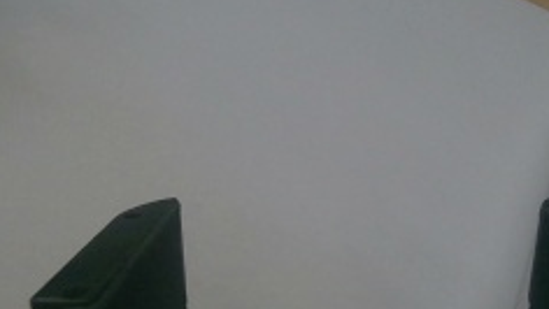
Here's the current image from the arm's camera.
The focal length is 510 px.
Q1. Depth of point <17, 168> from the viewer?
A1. 0.247m

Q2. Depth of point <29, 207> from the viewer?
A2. 0.229m

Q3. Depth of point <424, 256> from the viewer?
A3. 0.223m

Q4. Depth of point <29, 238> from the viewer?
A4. 0.216m

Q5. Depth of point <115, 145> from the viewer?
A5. 0.264m

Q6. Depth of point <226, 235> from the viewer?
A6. 0.225m

